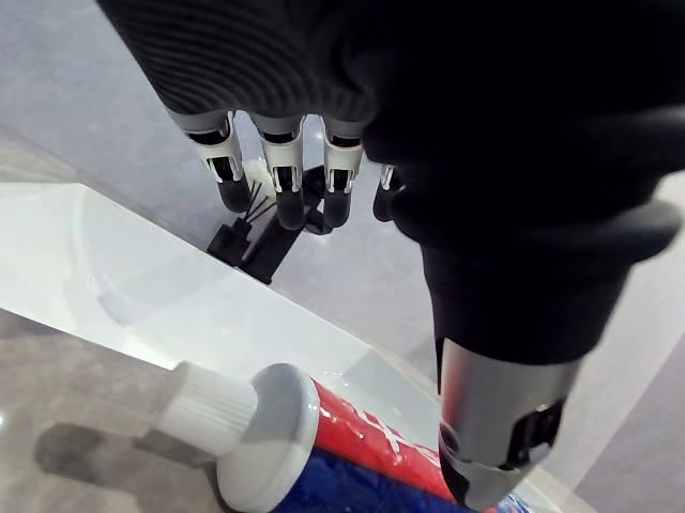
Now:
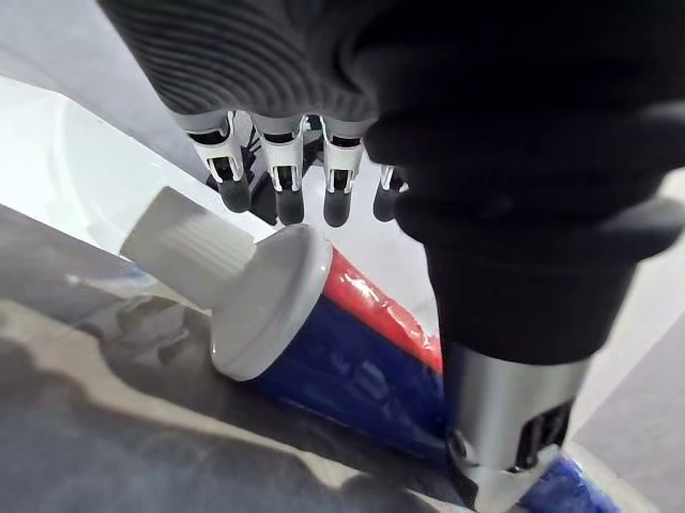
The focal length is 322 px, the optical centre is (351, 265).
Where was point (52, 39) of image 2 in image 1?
[70, 117]
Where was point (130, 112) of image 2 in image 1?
[137, 178]
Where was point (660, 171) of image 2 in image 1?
on the gripper
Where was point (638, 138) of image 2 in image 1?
on the gripper
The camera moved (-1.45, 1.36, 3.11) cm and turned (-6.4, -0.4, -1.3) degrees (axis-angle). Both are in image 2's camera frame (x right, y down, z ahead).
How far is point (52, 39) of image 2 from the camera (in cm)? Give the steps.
In image 1: (70, 117)
Lens distortion: too large to triangulate
Estimated depth ≈ 33.2 cm
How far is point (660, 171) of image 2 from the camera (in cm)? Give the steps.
In image 1: it moves with the camera, so can't triangulate
Estimated depth ≈ 4.0 cm
